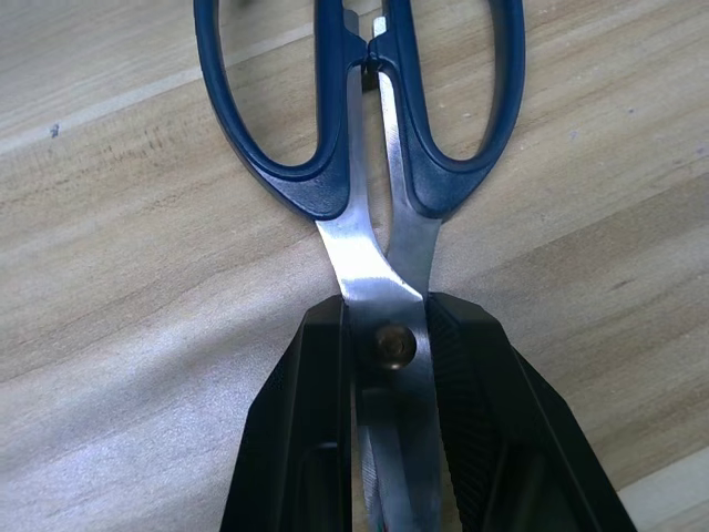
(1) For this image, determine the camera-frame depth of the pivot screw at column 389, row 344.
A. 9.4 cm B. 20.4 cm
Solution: A
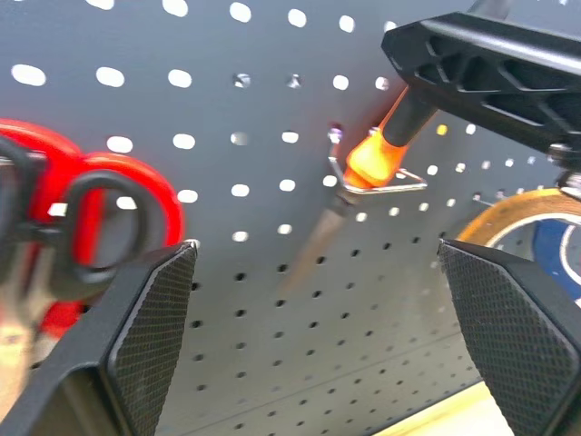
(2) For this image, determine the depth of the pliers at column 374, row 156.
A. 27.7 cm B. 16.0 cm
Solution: B
